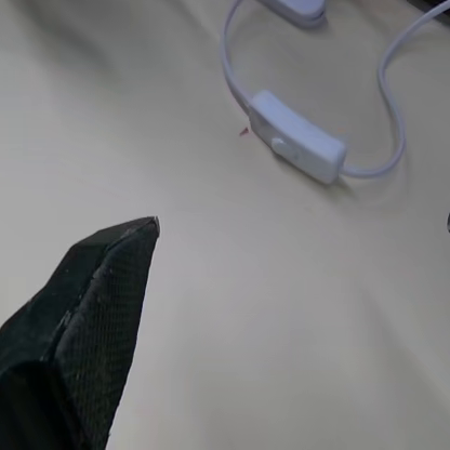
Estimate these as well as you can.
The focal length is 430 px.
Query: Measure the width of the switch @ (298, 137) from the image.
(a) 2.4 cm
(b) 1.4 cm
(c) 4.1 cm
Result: a
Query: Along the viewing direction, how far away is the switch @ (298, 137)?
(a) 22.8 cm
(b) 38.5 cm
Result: a
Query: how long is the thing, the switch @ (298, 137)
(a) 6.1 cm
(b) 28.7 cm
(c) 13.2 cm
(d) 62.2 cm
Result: a
